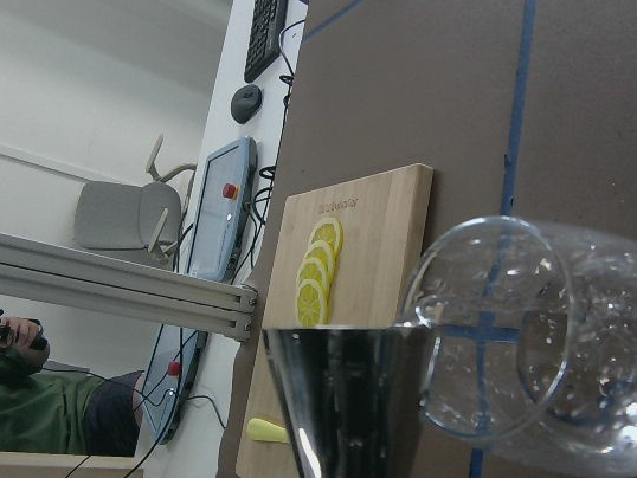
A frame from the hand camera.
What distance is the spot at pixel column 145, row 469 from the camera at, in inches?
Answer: 47.1 in
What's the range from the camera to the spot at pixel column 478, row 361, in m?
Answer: 0.165 m
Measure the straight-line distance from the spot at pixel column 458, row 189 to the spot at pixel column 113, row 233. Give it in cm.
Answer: 201.4 cm
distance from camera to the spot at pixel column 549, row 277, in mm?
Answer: 149 mm
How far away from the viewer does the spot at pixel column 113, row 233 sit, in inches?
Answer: 87.7 in
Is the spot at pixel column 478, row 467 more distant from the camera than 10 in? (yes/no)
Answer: yes
